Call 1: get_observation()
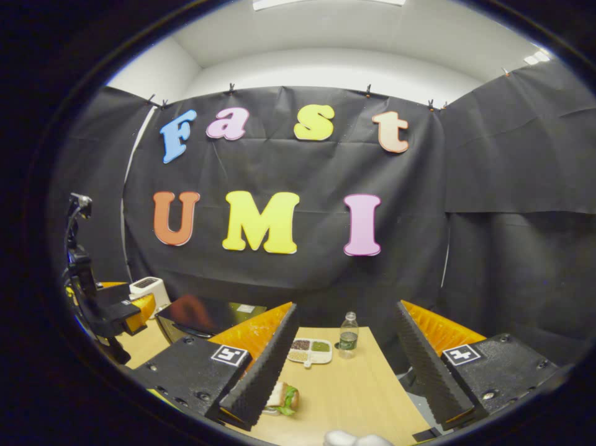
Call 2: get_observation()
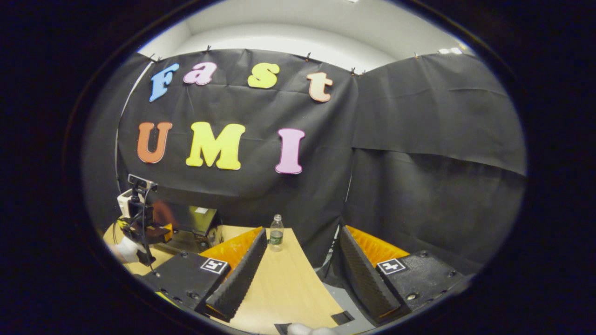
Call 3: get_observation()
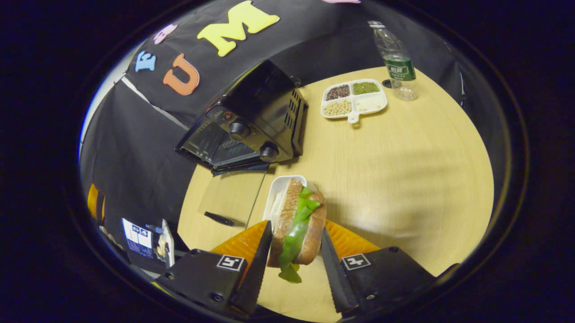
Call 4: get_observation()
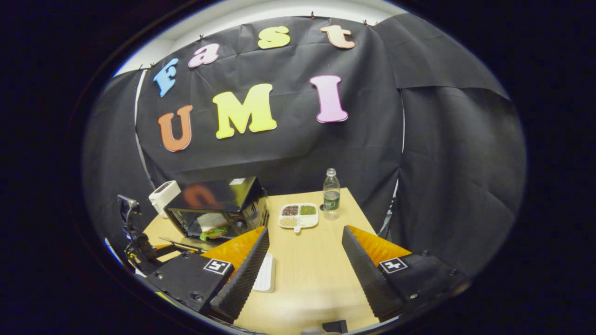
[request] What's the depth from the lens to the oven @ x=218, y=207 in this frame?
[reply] 371 mm
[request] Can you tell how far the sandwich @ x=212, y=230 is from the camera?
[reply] 427 mm
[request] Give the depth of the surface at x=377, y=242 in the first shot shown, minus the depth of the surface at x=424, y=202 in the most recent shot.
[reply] 262 mm
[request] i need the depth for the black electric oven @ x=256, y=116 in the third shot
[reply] 215 mm
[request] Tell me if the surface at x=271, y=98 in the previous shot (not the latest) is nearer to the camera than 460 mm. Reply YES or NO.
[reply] YES
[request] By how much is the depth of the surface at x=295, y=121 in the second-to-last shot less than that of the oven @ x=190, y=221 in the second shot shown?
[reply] 117 mm
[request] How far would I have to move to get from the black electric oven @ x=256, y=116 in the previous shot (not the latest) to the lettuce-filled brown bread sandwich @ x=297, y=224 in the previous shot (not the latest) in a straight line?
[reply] 186 mm
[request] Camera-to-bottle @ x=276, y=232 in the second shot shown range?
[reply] 587 mm
